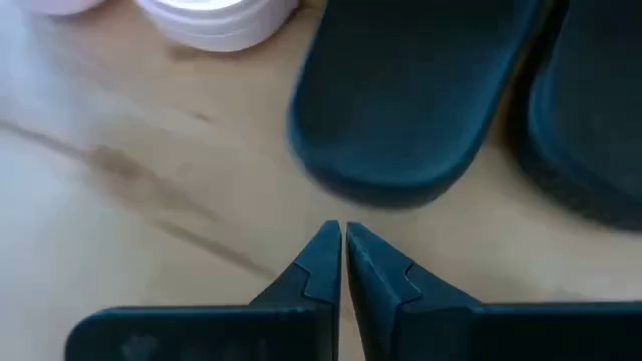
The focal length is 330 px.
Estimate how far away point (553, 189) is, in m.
0.13
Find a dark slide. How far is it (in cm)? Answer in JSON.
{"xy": [408, 66], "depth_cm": 12.2}
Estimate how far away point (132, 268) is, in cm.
15.7
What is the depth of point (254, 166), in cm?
15.7
